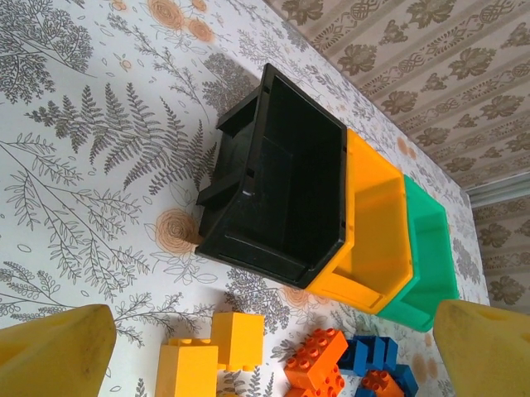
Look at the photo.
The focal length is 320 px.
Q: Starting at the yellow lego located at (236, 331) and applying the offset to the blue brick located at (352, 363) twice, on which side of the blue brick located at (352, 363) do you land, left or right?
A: right
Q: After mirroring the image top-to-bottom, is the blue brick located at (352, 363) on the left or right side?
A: right
